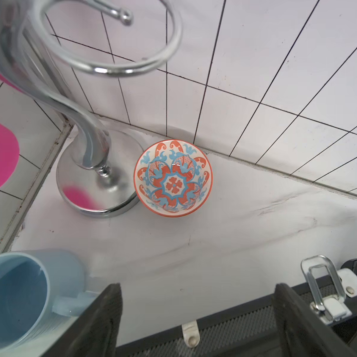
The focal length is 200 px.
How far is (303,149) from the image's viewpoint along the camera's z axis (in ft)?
1.127

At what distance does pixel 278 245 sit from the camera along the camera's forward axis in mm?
344

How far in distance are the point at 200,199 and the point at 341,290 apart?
185 mm

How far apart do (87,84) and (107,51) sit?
90mm

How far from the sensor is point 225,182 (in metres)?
0.375

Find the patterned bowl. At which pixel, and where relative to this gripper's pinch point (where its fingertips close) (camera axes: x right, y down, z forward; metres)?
[172, 182], offset (-0.014, -0.044, 0.253)

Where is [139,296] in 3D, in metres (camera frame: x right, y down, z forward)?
(-0.057, 0.166, 0.303)

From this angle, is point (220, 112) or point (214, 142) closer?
point (220, 112)

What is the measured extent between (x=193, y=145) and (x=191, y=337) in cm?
25.4

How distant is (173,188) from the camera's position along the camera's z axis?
345 mm

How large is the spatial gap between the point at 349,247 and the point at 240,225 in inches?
8.32

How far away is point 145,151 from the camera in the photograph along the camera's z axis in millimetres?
338

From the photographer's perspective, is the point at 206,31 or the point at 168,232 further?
the point at 168,232

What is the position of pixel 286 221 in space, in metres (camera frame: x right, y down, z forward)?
(0.200, 0.075, 0.360)

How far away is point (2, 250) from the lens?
32.8cm

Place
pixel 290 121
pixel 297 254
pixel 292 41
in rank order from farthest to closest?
pixel 297 254 > pixel 290 121 > pixel 292 41

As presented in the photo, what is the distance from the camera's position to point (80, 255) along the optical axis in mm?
314

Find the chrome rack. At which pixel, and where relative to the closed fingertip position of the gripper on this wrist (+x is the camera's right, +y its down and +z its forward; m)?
(95, 161), offset (-0.119, -0.073, 0.187)

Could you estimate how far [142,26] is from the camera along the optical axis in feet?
0.810
